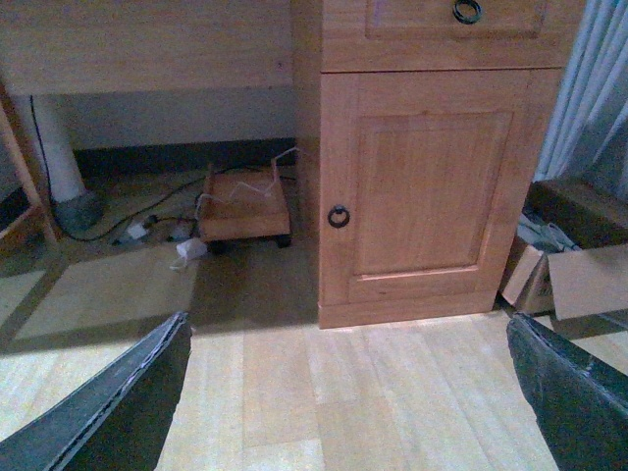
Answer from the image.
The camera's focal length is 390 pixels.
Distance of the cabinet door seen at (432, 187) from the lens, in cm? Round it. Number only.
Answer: 72
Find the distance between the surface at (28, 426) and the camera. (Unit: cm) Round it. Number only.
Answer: 6
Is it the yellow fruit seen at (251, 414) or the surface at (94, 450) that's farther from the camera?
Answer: not in the image
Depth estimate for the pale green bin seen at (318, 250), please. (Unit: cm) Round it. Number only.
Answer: no pale green bin visible
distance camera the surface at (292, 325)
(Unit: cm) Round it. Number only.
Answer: 90
